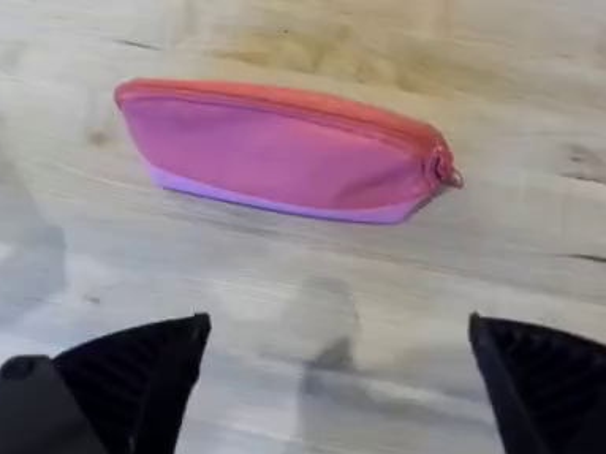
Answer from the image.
> how long the pink bag is (mm)?
roughly 242 mm
> distance camera the pink bag
Answer in mm.
roughly 381 mm
